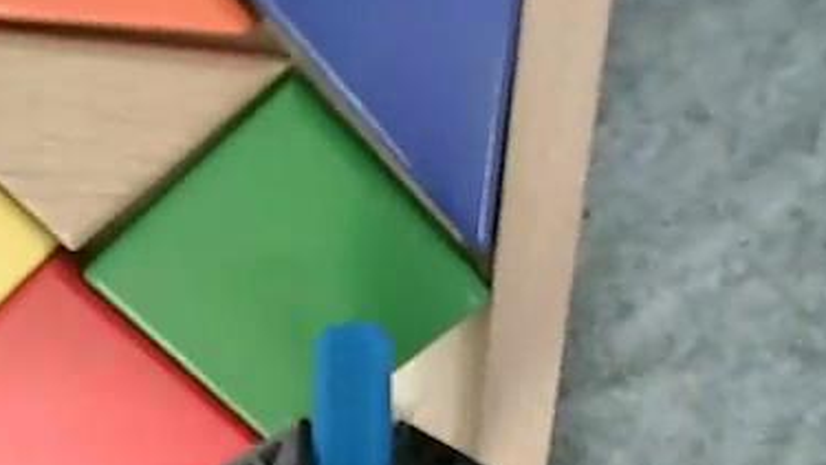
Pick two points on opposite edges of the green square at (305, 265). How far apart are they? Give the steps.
Real size ≈ 3.5 cm
Endpoints: (194, 372), (396, 178)
Size in pixels = √((396 - 194)² + (372 - 178)²) = 280 px
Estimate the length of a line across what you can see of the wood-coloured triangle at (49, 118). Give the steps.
Real size ≈ 2.1 cm
Endpoints: (40, 218), (57, 32)
Size in pixels = √((57 - 40)² + (218 - 32)²) = 187 px
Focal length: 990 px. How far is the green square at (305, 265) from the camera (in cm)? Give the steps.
Depth = focal length · real size / size in pixels = 990 · 3.5 / 280 = 12.4 cm
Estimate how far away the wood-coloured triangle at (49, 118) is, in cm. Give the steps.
Depth = focal length · real size / size in pixels = 990 · 2.1 / 187 = 11.1 cm
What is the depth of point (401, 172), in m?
0.116
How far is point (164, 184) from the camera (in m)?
0.117
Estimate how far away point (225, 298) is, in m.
0.120
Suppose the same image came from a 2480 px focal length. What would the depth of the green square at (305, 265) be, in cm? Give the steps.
Depth = focal length · real size / size in pixels = 2480 · 3.5 / 280 = 31.0 cm
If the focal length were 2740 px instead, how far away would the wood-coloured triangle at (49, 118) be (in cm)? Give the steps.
Depth = focal length · real size / size in pixels = 2740 · 2.1 / 187 = 30.8 cm
